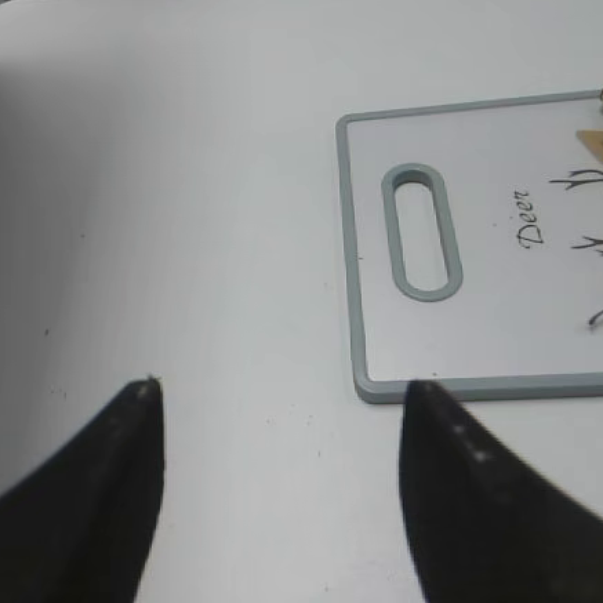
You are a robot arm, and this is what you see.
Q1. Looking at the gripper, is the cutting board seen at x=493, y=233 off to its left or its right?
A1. right

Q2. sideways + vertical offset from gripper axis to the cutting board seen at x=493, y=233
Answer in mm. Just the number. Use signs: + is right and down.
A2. [133, 66]

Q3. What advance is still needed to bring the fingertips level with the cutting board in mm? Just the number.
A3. 284

